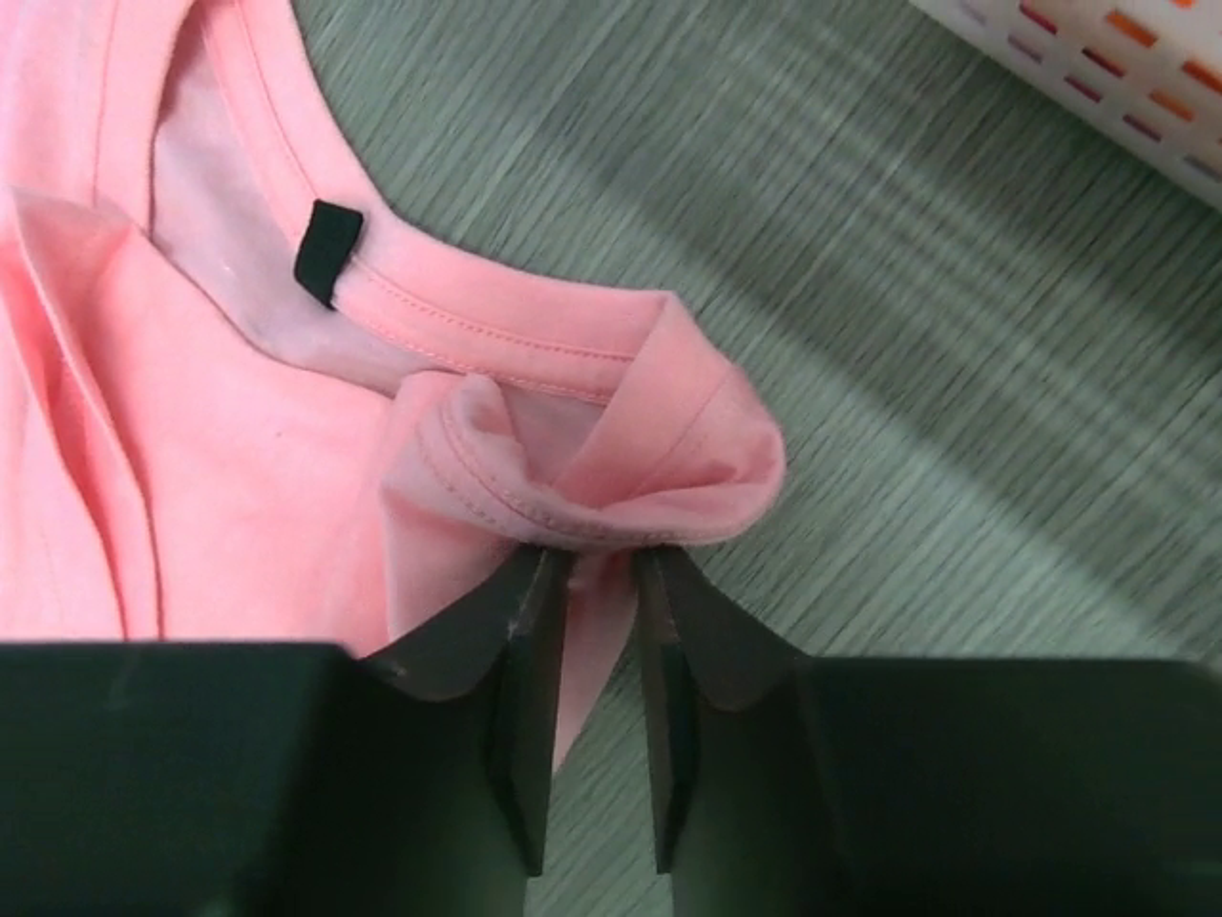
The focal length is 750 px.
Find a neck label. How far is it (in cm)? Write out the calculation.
Pixel: (327, 249)
Endpoints: (312, 296), (341, 207)
Size in pixels = √((341 - 312)² + (296 - 207)²) = 94 px
Actual size ≈ 2.0 cm
Distance = focal length · actual size / size in pixels = 750 · 2.0 / 94 = 16.0 cm
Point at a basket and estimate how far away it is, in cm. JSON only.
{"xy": [1108, 58], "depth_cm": 9.8}
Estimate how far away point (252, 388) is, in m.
0.160
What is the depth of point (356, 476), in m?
0.156
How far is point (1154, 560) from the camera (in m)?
0.129
